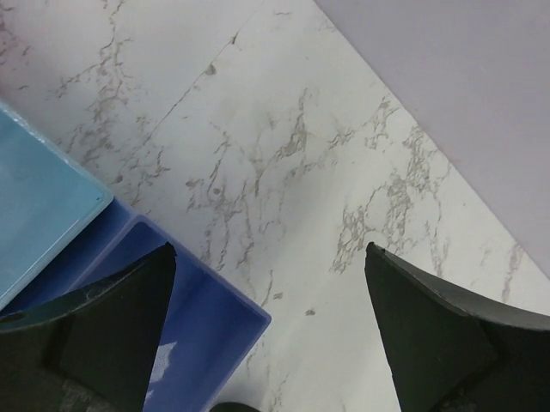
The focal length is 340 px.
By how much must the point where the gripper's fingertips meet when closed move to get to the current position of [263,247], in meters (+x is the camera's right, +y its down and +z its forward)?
(-0.005, 0.006, 0.069)

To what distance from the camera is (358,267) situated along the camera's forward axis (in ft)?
0.816

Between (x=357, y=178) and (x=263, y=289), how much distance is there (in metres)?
0.105

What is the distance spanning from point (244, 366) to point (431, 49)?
0.764 ft

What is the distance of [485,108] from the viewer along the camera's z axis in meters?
0.220

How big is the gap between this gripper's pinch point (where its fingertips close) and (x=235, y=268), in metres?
0.068

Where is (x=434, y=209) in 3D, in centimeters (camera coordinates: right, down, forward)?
(13.4, 0.2, 27.9)

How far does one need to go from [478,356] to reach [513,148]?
0.222 m

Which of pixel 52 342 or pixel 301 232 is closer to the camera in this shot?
pixel 52 342

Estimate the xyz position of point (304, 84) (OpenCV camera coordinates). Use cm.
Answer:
(2.1, -8.3, 22.7)

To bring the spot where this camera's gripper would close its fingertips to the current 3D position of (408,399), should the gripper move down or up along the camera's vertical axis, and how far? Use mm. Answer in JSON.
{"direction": "down", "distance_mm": 39}

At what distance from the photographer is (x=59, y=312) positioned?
0.260ft

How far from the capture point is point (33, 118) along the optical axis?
0.545 feet

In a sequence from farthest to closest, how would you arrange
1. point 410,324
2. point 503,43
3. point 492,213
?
point 492,213, point 503,43, point 410,324

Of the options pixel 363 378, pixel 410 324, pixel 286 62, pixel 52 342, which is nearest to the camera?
pixel 52 342

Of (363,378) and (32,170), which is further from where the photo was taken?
(363,378)

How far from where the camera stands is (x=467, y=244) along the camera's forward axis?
296 mm

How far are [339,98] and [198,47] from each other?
0.334 ft

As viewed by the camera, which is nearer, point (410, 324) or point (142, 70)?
point (410, 324)

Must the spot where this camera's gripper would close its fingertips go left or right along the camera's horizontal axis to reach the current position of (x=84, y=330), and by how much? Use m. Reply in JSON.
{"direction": "left", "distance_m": 0.042}

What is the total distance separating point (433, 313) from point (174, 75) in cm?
17.8

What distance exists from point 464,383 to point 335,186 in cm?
17.4

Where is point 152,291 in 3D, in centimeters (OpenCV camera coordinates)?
(-4.4, 3.1, 12.2)

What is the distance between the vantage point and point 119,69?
0.593ft

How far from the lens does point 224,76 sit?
20.5cm

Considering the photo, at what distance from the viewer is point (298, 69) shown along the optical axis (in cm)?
22.5

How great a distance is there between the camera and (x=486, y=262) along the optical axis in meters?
0.308
